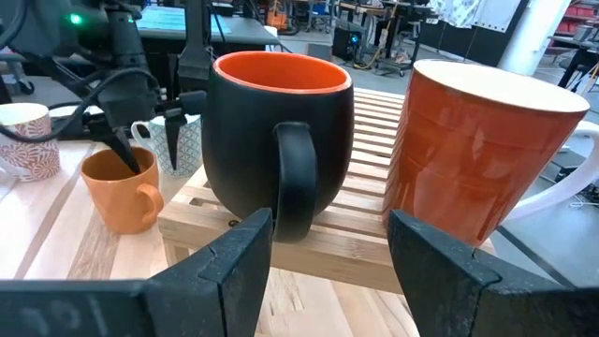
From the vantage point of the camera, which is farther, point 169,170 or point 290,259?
point 169,170

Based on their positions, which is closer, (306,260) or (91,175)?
(306,260)

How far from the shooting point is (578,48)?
2.67 metres

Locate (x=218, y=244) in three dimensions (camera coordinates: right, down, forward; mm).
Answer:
(-21, 19, 75)

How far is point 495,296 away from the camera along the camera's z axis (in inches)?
2.17

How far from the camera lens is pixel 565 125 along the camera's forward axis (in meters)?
0.16

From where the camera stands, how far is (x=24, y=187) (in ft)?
1.65

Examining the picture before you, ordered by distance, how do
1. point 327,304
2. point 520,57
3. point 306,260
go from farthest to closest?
point 520,57
point 327,304
point 306,260

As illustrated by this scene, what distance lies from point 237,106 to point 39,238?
43.6 centimetres

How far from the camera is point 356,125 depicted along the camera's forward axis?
41.3cm

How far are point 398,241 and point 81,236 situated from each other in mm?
487

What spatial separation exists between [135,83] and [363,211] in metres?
0.31

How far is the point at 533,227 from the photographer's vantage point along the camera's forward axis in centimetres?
182.2

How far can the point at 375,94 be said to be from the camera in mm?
526

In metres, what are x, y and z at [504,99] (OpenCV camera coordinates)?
(0.102, -0.036, 0.153)

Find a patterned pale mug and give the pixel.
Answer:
[182, 139]

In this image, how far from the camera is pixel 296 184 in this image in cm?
14.4

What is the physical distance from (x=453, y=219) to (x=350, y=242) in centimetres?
7.3
